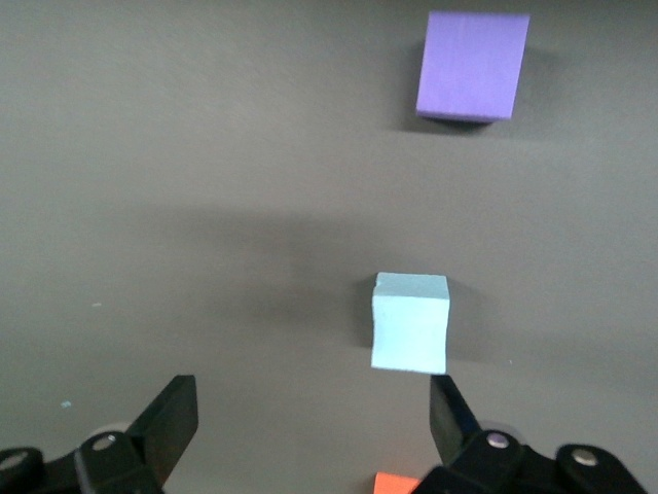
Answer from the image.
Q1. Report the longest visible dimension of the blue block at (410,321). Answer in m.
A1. About 0.082 m.

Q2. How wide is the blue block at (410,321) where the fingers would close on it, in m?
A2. About 0.055 m.

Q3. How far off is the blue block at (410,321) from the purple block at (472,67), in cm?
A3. About 18.1 cm.

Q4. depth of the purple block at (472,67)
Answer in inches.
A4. About 10.3 in.

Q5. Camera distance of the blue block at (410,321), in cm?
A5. About 29.9 cm.

